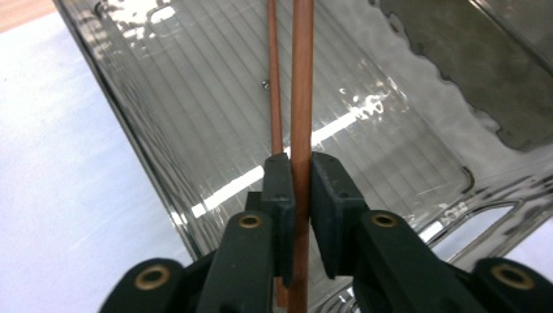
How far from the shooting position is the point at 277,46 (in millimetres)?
201

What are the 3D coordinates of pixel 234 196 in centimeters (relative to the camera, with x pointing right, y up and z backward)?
(-2.5, -2.3, -16.9)

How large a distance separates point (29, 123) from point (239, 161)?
5.39 inches

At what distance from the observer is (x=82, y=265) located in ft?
0.510

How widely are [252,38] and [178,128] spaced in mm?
84

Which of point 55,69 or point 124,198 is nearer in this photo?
point 124,198

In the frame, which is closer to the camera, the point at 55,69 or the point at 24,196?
the point at 24,196

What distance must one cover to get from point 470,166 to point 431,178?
0.093ft

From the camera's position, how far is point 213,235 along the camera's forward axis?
161 mm

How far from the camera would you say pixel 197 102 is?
7.38 inches

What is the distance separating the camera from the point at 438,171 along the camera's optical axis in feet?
0.588

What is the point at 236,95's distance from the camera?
7.46 inches

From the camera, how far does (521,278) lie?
5.3cm

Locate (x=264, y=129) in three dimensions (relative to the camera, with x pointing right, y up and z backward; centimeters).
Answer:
(-0.8, 1.7, -18.3)

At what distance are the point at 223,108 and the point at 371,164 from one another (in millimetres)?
102

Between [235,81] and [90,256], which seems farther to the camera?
[235,81]

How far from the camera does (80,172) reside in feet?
0.561

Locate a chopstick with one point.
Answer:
(301,85)
